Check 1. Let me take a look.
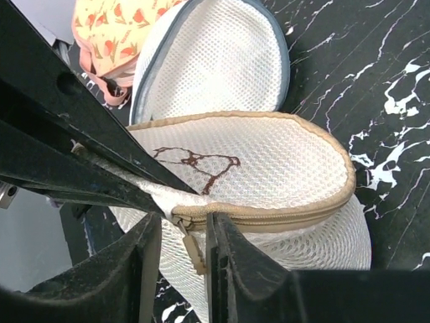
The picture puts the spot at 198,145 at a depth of 0.212 m.
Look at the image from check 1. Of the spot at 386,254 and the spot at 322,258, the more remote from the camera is the spot at 386,254.
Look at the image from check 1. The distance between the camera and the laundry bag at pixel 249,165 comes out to 0.203 m.
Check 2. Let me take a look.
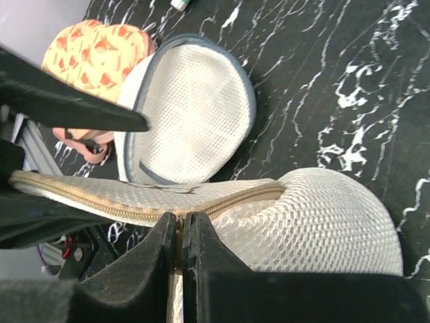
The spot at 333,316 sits 0.032 m from the camera.
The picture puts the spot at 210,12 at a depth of 0.470 m.
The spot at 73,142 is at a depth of 0.615 m.
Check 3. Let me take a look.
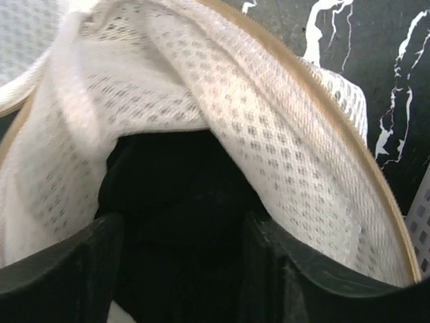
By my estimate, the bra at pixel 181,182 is 0.147 m from the camera.
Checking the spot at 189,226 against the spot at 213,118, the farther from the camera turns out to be the spot at 189,226.
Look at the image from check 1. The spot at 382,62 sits 0.288 m from the camera.
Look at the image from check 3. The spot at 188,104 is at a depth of 0.119 m.
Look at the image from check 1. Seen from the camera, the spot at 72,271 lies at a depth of 0.087 m.
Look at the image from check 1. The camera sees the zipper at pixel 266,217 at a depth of 0.154 m.
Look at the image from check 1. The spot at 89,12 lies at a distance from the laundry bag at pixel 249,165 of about 0.533 m.
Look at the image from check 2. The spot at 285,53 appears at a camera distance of 0.384 m.
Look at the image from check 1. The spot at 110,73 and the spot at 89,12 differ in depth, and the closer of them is the spot at 110,73.
